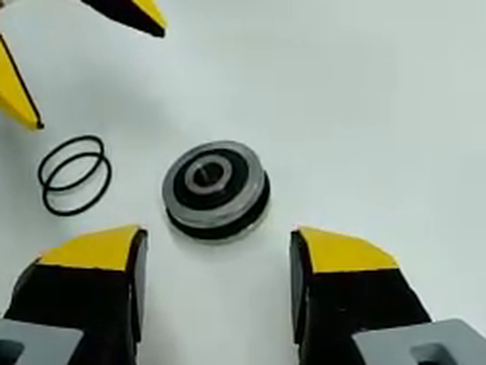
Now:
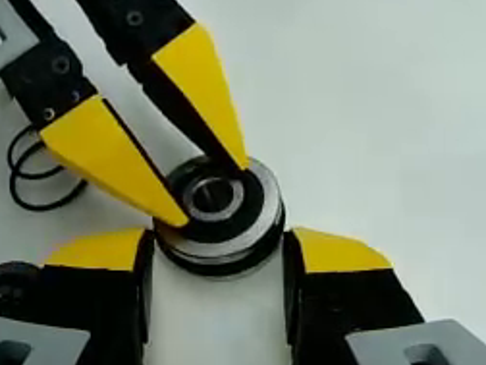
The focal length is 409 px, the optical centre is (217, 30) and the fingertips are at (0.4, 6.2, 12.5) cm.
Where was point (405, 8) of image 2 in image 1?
[376, 6]
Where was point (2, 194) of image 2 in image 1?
[37, 207]
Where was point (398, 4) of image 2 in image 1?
[369, 3]
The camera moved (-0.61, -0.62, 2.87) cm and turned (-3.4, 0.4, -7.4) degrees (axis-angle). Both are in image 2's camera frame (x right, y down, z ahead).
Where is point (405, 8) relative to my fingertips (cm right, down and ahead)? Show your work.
In image 1: (376, 6)
Lens distortion: too large to triangulate
Estimated depth: about 22.1 cm
Right of the camera: about 11.0 cm
Down from the camera: about -1.3 cm
From the fingertips = (right, down, depth) - fingertips = (11.0, -1.3, 22.1) - (0.4, 6.2, 12.5) = (10.6, -7.5, 9.6) cm
If I closed now, would that point be between the fingertips? no
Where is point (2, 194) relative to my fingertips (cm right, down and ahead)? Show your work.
In image 1: (37, 207)
Lens distortion: noticeable, but triangulation still works here
With the camera's turn undone = (37, 207) rotated by (3.4, -0.4, 7.4) degrees = (18, 155)
Shift in y = 155 - 194 = -39 px
Pixels from centre = 155 - 30 = 125 px
Depth = (focal length * move down - pixels from centre * move ahead) / shift = (409 * (-0.62) - 125 * 2.87) / (-39) = (-253.58 - 358.75) / (-39) = -612.33 / (-39) = 15.7 cm
Right of the camera: about -9.8 cm
Down from the camera: about 7.5 cm
From the fingertips = (right, down, depth) - fingertips = (-9.8, 7.5, 15.7) - (0.4, 6.2, 12.5) = (-10.2, 1.3, 3.2) cm
If I closed now, would that point be between the fingertips? no
